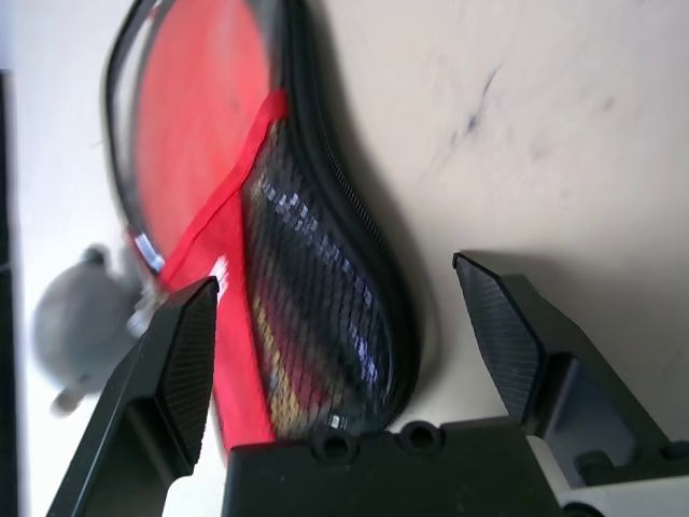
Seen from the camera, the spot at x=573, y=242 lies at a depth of 11 centimetres.
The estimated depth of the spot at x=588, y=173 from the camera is 11 centimetres.
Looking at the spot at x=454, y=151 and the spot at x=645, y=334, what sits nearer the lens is the spot at x=645, y=334.
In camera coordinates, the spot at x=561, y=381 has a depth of 9 centimetres.
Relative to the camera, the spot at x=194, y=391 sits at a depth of 10 centimetres.
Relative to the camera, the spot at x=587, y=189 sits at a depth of 11 centimetres.
